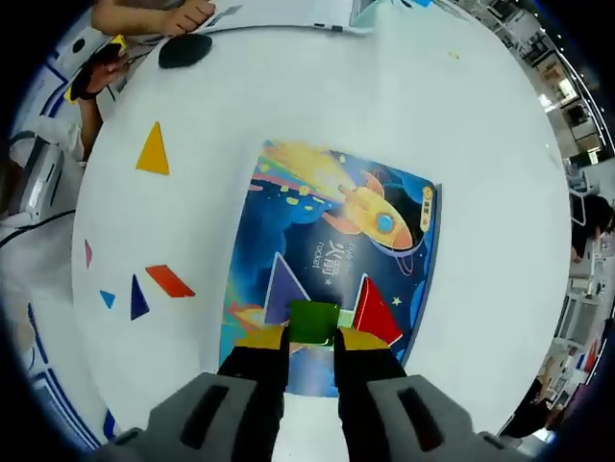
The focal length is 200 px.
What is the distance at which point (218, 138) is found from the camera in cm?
15.9

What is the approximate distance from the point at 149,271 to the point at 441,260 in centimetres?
28.5

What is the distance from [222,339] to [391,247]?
0.143 m

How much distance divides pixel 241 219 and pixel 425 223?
138 mm

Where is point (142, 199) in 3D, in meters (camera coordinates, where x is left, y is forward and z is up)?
(0.172, 0.153, 0.034)

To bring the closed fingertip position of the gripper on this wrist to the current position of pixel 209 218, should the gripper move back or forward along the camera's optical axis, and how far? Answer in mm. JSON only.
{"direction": "forward", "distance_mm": 28}

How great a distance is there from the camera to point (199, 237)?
15.5 centimetres

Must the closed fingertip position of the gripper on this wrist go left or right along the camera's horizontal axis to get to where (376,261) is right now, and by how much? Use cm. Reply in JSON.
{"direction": "right", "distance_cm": 3.5}

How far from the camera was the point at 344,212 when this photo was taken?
0.139m

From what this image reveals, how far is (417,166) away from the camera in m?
0.168

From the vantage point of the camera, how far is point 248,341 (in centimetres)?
9.2

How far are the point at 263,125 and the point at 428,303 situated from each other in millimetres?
227

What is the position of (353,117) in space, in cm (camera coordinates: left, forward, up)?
(-4.0, 16.6, 10.9)

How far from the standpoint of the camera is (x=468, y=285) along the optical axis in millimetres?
167

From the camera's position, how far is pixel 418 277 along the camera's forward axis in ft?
0.452

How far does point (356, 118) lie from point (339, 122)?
0.057ft

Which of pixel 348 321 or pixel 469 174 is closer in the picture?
pixel 348 321

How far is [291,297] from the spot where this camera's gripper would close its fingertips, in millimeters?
27

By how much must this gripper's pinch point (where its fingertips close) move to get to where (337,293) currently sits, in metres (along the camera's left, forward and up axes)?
(-0.007, 0.007, 0.014)

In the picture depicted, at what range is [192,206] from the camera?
155 millimetres

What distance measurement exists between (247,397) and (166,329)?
0.538 ft

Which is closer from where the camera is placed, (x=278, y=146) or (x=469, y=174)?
(x=278, y=146)

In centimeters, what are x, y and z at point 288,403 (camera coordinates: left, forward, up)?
(2.2, 15.2, -17.4)

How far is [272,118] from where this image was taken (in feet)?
0.533
